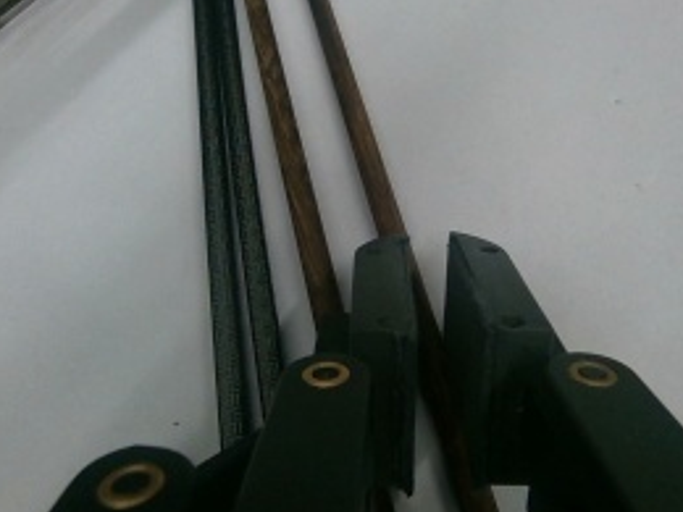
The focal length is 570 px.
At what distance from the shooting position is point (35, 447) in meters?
0.112

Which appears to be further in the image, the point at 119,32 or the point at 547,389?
the point at 119,32

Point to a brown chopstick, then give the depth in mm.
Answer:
[353, 103], 131 mm

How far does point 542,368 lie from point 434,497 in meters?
0.034

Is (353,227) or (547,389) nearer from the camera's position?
(547,389)

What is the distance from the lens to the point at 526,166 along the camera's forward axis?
125 mm

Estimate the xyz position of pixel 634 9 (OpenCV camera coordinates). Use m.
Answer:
(0.074, -0.062, 0.138)

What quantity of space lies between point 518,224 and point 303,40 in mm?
69

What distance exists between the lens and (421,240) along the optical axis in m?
0.121

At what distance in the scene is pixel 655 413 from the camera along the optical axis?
0.059 metres

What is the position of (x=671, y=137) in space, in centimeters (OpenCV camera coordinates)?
(7.6, -2.7, 12.6)

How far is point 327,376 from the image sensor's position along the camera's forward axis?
68 millimetres

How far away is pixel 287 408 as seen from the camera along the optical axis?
0.062m

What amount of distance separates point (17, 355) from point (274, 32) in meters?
0.092

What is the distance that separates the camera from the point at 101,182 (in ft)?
0.427

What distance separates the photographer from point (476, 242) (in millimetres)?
91

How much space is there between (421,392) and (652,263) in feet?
0.199

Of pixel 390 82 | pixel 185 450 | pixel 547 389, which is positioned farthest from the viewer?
pixel 390 82
